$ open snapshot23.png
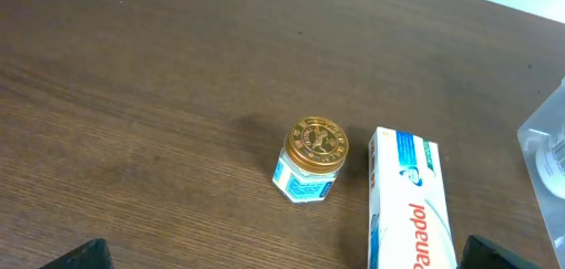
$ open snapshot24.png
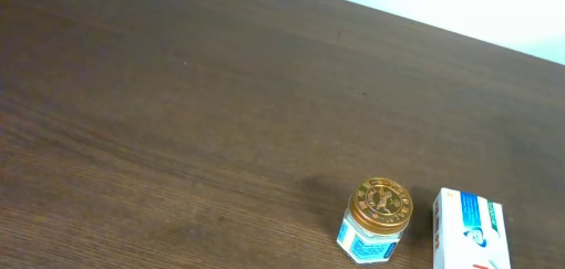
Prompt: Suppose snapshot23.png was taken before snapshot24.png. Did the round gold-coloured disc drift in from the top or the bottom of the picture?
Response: The top

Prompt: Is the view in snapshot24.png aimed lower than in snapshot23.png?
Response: No

